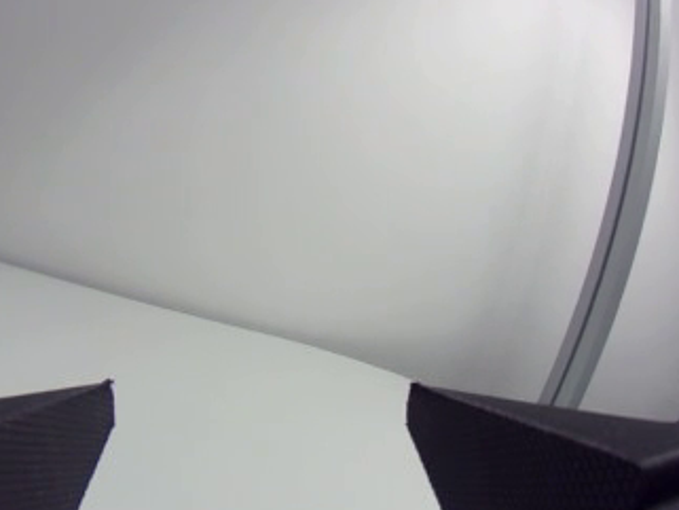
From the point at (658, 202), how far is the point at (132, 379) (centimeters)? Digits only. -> 107.3
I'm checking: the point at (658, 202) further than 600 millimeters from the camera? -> yes
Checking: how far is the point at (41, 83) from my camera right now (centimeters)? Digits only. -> 65.5
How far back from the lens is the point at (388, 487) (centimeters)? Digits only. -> 43.2
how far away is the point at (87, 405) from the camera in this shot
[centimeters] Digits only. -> 8.8
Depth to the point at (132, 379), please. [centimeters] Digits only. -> 48.0
